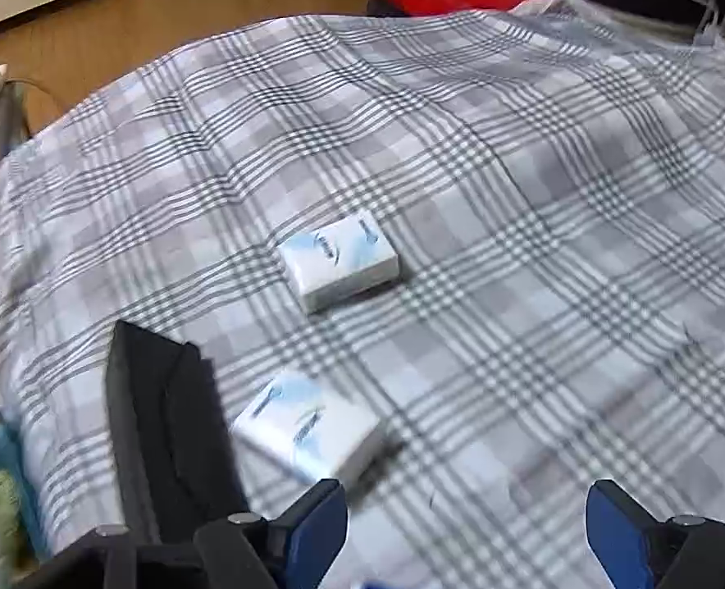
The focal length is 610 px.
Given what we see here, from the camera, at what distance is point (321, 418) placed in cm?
32.3

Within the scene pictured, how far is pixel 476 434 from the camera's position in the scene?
0.337 meters

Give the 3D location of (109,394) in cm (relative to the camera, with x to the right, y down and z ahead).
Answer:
(-15.4, 5.7, 34.4)

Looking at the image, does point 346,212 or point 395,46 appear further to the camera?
point 395,46

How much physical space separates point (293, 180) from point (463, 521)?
304 millimetres

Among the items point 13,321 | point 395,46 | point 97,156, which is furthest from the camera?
point 395,46

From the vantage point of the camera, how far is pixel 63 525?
0.333 meters

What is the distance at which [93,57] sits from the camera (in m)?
1.782

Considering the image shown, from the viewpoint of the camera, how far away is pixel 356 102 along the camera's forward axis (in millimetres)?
559

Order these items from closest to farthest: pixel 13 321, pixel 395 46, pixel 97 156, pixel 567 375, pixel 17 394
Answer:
pixel 567 375
pixel 17 394
pixel 13 321
pixel 97 156
pixel 395 46

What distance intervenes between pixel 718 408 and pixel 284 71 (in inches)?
20.72

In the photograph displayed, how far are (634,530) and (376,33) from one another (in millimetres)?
700

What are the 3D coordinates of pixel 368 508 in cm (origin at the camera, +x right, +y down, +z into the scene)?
(0.1, 11.3, 31.1)

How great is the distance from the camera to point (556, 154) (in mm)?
491

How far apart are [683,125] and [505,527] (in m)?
0.441

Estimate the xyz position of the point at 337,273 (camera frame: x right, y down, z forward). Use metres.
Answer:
(-0.017, -0.014, 0.412)

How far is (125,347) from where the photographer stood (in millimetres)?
335

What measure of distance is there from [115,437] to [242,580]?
28.7 centimetres

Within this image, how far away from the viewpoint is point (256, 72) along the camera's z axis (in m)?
0.627

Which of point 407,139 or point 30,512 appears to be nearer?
point 30,512

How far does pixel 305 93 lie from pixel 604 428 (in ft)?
1.416

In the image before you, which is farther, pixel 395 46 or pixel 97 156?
pixel 395 46

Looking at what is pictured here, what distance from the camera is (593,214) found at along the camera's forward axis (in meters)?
0.475
